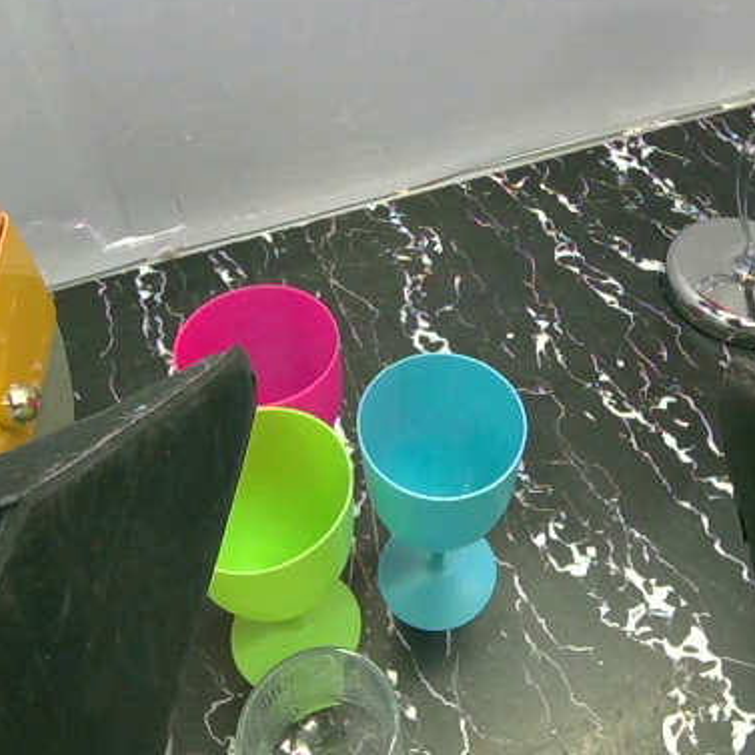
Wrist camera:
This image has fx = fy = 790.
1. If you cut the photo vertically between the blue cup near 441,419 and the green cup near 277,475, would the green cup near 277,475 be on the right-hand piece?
no
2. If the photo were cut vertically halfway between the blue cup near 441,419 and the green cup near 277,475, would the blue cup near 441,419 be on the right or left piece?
right
